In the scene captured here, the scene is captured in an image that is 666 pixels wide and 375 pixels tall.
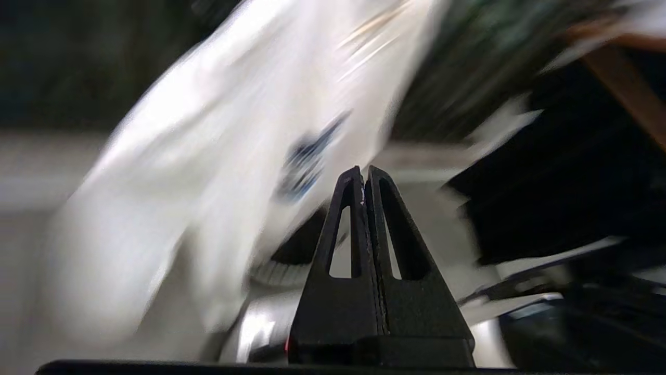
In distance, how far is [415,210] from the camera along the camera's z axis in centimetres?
172.4

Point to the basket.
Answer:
(275, 271)

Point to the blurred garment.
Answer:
(207, 156)

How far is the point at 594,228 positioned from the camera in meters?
0.79
